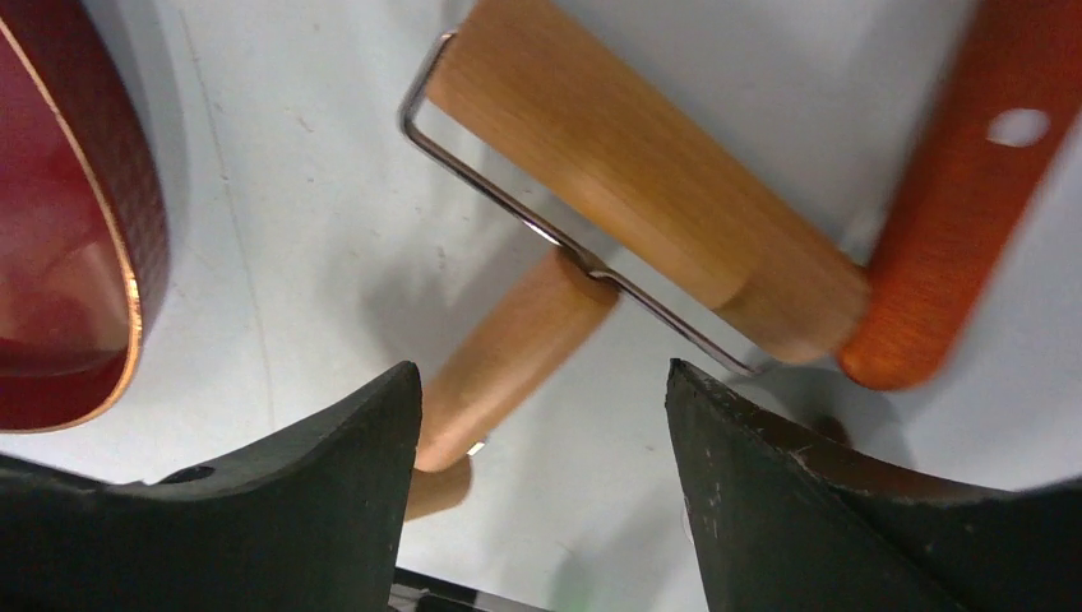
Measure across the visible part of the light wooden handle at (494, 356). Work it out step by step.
True size ≈ 2.4 cm
Edge pixels: (471, 333), (530, 393)
Apparent size = √((530 - 471)² + (393 - 333)²) = 84 px
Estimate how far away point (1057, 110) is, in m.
0.10
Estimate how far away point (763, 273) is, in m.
0.12
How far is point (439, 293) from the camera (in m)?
0.18
